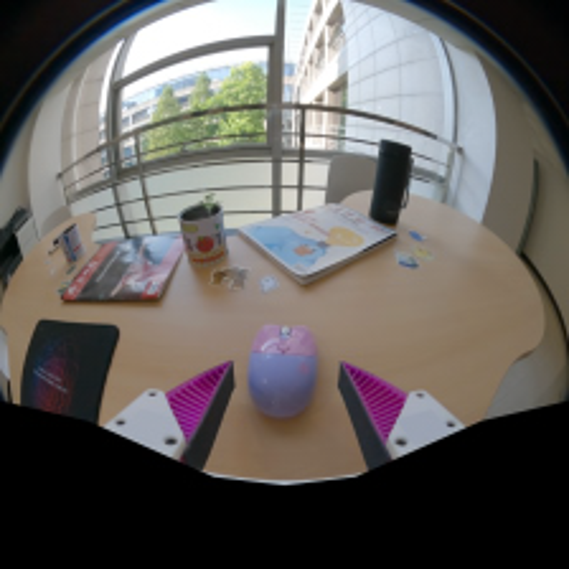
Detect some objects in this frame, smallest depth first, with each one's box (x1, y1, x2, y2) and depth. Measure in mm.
purple computer mouse: [249, 325, 318, 419]; 176 mm
potted plant: [178, 193, 226, 267]; 304 mm
white sticker: [259, 274, 279, 292]; 321 mm
red magazine: [61, 236, 183, 302]; 337 mm
blue sticker: [396, 251, 419, 269]; 379 mm
black cylindrical speaker: [368, 140, 412, 224]; 453 mm
grey chair: [325, 155, 376, 203]; 1097 mm

